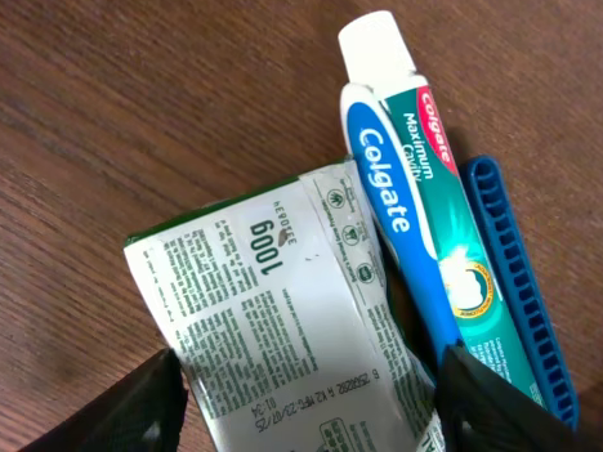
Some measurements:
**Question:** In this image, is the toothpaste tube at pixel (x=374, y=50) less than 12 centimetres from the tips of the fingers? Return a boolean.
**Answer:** True

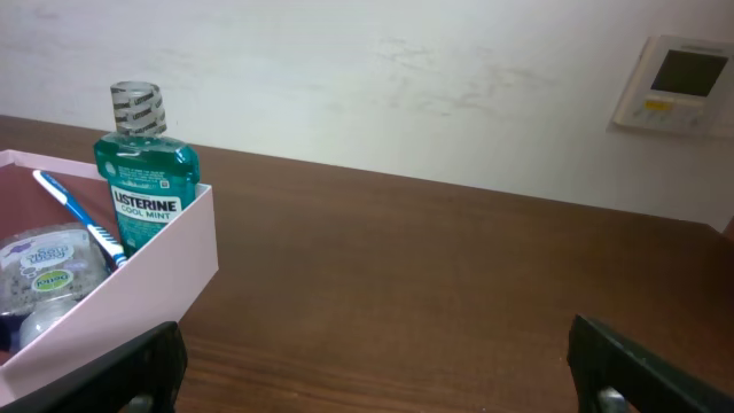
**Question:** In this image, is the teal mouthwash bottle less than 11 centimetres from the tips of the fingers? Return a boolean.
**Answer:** False

